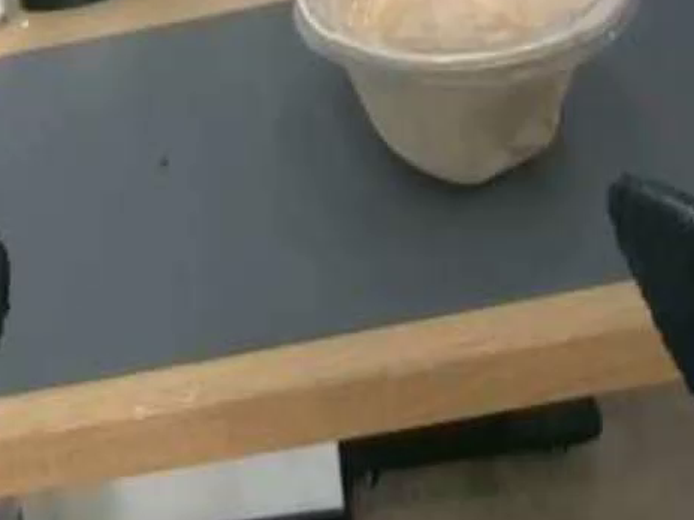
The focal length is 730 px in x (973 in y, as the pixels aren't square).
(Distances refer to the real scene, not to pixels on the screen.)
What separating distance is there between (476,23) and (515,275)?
6.61 inches

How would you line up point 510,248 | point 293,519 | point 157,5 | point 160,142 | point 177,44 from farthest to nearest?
point 293,519
point 157,5
point 177,44
point 160,142
point 510,248

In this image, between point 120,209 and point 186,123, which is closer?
point 120,209

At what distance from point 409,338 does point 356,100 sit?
0.618ft

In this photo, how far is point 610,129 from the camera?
355 mm

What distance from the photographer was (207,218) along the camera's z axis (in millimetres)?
327

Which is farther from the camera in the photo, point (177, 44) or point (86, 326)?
point (177, 44)

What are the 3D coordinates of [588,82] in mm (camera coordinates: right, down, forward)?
(125, -70, 398)

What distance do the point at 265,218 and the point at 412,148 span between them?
0.067m

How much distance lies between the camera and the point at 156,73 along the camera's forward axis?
1.601 ft

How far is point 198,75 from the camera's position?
1.568ft

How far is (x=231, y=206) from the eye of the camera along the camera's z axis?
333 millimetres

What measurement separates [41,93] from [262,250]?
0.272 m

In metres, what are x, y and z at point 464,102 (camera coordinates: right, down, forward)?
(0.044, -0.046, 0.287)

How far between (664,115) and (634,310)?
0.137 meters

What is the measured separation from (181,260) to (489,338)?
129 millimetres

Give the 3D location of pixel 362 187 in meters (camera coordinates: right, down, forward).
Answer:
(0.006, -0.025, 0.335)

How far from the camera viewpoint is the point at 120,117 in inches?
17.12

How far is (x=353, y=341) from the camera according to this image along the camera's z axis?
0.250 metres

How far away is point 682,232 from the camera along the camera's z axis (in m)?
0.109

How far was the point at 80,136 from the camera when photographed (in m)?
0.416

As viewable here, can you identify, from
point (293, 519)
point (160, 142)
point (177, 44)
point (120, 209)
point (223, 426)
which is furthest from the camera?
point (293, 519)

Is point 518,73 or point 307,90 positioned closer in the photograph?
point 518,73
